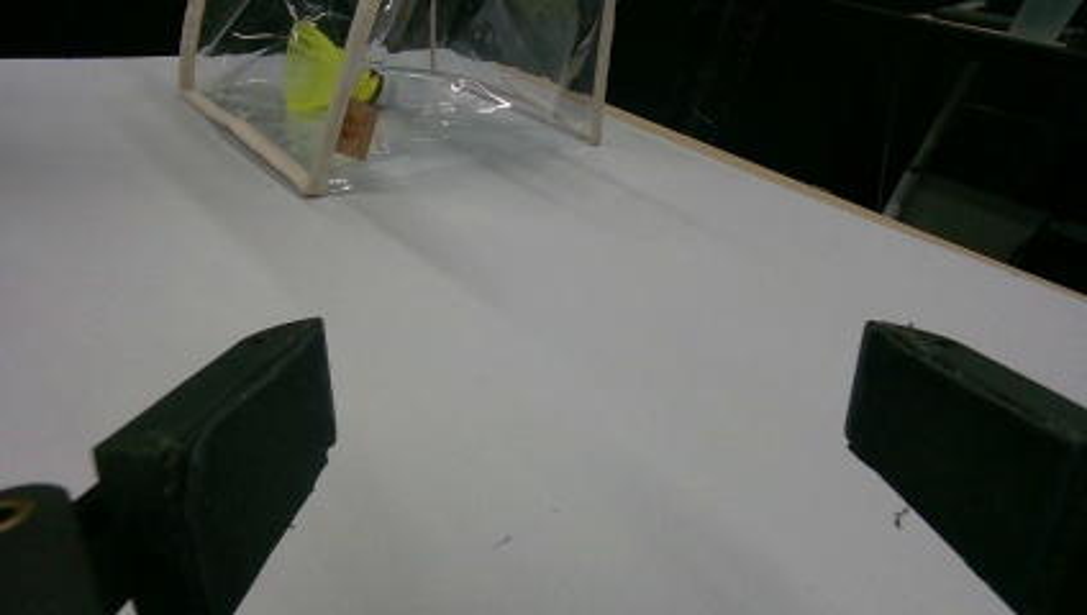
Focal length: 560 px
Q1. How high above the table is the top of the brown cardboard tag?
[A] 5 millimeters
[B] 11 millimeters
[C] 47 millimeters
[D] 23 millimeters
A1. C

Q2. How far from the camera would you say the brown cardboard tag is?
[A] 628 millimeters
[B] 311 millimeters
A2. B

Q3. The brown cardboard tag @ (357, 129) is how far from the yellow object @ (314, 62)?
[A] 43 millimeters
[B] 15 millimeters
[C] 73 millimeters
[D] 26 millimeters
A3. C

